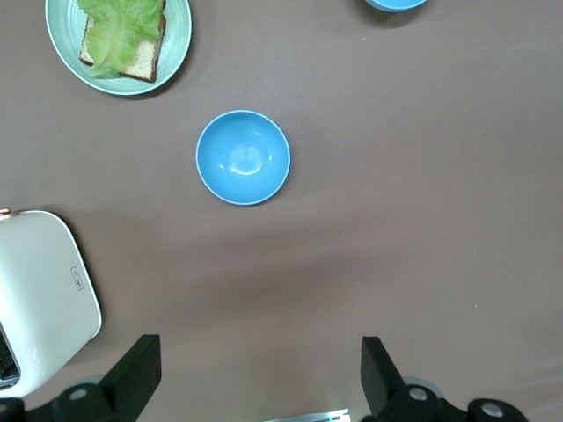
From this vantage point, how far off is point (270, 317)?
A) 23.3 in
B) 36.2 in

A

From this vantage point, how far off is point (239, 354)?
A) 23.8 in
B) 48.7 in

A

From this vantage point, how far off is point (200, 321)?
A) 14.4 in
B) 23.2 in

B

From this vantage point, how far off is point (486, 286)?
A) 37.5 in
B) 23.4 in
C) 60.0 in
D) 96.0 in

B

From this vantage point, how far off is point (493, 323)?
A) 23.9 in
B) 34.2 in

A

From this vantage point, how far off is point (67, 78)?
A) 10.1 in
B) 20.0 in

B

